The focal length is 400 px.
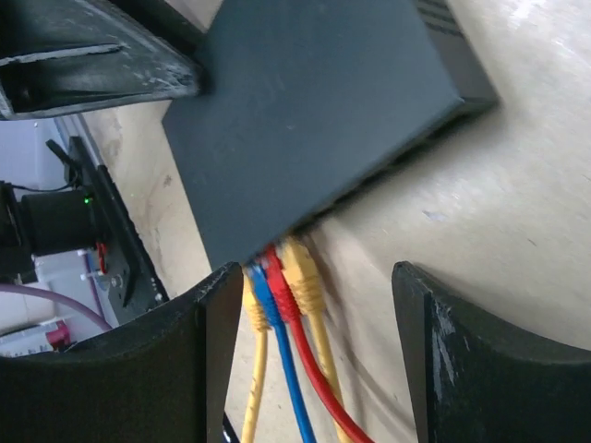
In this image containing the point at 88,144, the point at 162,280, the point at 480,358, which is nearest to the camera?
the point at 480,358

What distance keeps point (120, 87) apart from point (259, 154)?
0.074 m

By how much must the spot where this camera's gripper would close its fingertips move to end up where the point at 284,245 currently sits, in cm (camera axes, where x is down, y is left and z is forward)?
(-1.8, 1.3, 3.2)

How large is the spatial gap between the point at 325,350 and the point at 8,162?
2.319 ft

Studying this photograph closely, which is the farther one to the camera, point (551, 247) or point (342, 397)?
point (342, 397)

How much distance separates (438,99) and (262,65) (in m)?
0.078

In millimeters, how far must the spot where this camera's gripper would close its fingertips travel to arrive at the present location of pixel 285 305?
41

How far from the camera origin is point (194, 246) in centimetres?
29.0

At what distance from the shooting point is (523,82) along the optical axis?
10.7 centimetres

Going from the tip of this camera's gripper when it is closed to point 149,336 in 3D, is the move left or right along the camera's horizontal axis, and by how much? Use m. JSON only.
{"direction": "left", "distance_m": 0.037}

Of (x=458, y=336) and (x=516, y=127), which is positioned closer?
(x=458, y=336)

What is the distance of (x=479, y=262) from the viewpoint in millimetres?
125

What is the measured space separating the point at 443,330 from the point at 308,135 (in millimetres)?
83

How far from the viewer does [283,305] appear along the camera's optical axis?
0.609 ft

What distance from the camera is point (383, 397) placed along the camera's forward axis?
16.9cm

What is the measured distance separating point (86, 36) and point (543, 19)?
17.0 centimetres

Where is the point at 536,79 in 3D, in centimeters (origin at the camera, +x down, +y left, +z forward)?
(-3.9, -6.6, 10.4)

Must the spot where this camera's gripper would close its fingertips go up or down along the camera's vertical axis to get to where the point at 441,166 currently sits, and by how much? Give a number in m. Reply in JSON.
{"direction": "up", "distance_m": 0.046}

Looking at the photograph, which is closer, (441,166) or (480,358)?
(480,358)

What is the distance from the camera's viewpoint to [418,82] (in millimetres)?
106

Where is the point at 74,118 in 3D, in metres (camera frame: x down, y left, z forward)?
(-0.120, 0.256, 0.482)

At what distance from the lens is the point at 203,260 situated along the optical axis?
283 millimetres

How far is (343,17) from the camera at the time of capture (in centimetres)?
12.2

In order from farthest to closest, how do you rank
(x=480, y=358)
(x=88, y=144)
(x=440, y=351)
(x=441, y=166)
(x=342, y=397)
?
(x=88, y=144)
(x=342, y=397)
(x=441, y=166)
(x=440, y=351)
(x=480, y=358)

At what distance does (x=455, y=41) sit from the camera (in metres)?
0.111

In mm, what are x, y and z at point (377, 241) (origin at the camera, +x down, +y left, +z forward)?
(8, -33, 158)
